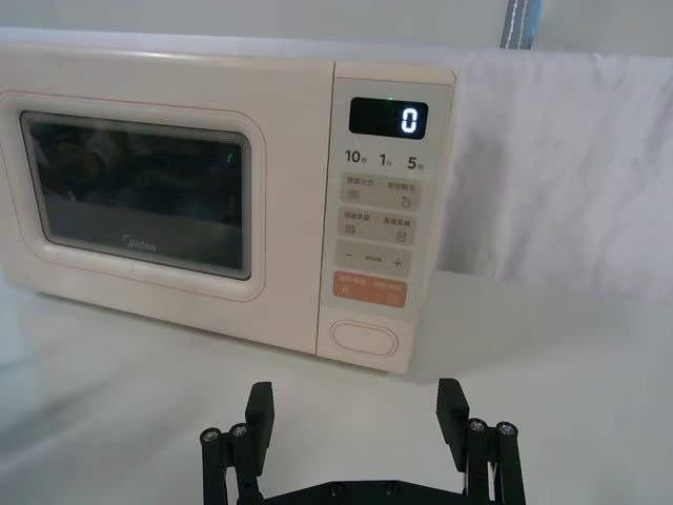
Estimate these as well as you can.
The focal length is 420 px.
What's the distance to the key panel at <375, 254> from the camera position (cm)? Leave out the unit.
31.4
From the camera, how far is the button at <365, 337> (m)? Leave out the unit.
0.347
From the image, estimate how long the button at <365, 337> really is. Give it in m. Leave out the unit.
0.058
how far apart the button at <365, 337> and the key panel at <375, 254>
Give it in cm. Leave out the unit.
7.7
